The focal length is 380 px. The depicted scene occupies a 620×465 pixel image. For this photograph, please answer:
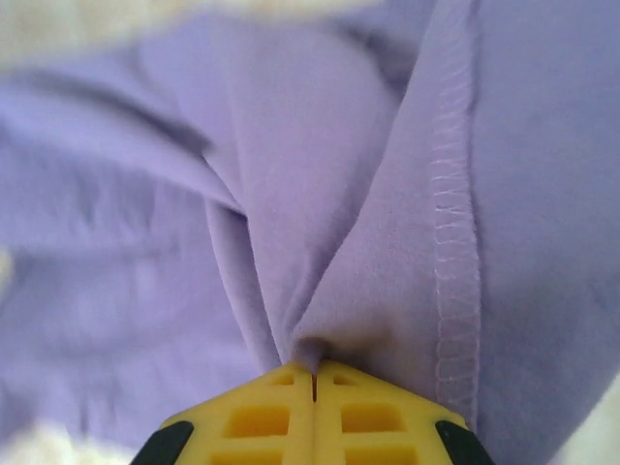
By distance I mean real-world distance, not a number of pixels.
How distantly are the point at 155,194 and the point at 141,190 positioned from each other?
0.011 metres

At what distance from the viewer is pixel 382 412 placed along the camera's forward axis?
2.80 inches

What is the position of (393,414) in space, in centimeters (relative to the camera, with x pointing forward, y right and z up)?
(6.9, 1.5, -3.2)

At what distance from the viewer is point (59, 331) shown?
284mm

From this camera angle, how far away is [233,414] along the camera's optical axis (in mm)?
69

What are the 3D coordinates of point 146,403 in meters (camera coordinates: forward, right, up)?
(0.270, -0.117, -0.119)

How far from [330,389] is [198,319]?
0.706ft

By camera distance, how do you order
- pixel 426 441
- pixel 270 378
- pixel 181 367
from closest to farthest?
pixel 426 441 → pixel 270 378 → pixel 181 367

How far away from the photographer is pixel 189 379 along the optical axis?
266mm

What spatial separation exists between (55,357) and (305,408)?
291 millimetres

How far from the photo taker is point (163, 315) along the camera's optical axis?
0.277 meters

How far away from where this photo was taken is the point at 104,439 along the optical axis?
0.896 ft

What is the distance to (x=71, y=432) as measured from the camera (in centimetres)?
28.1

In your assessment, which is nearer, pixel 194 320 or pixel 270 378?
pixel 270 378

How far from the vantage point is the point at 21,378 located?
0.281 m

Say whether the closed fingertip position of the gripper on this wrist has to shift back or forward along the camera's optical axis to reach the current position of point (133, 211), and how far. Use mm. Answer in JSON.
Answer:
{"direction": "forward", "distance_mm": 191}

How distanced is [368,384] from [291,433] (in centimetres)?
2.2

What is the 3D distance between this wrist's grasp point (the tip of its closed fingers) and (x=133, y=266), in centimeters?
23.3

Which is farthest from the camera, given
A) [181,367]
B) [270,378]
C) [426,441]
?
[181,367]

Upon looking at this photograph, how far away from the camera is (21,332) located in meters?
0.284

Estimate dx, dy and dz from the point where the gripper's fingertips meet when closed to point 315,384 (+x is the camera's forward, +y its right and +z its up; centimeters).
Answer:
(-1.5, 0.0, 0.5)

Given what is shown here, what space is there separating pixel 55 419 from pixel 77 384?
3.0 centimetres

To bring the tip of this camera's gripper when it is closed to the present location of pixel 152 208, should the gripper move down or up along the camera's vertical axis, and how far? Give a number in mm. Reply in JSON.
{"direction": "up", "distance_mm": 56}

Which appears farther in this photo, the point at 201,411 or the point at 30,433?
the point at 30,433

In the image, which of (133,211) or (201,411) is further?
(133,211)

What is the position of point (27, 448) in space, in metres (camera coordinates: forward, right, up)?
(0.288, -0.216, -0.161)

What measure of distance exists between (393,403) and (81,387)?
28.8 cm
